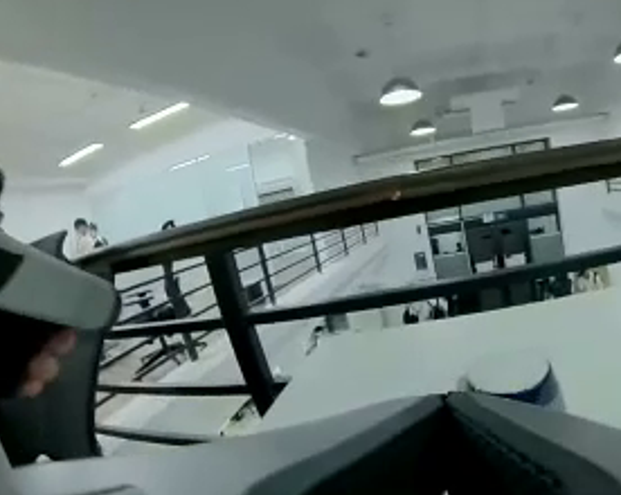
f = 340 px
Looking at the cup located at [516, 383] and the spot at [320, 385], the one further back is the spot at [320, 385].
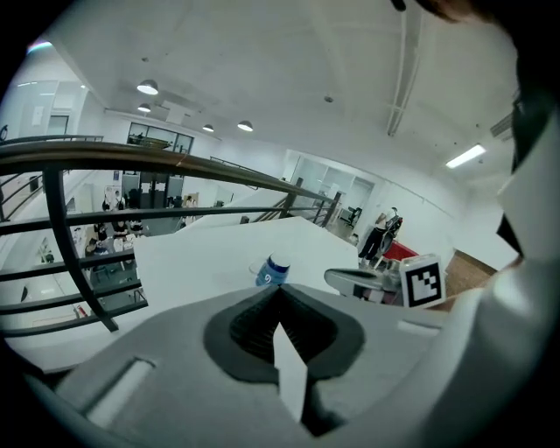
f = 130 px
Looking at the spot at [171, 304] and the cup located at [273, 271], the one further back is the cup located at [273, 271].
